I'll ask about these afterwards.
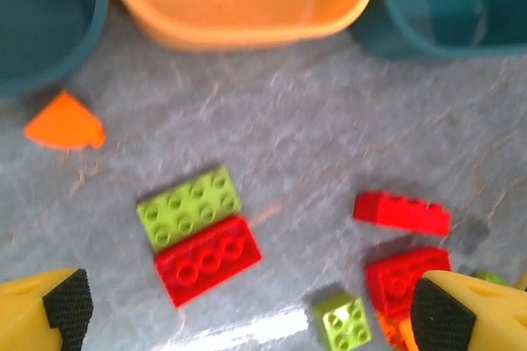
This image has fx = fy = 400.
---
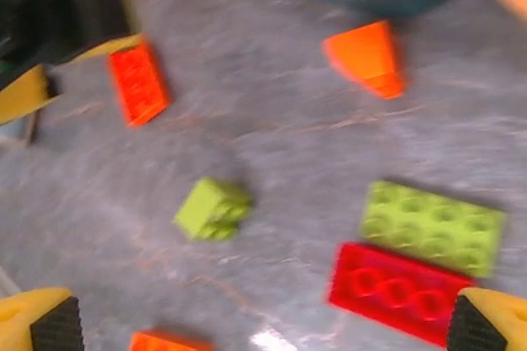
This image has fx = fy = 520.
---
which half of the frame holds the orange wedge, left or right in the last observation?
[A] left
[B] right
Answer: B
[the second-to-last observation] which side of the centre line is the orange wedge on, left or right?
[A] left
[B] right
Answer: A
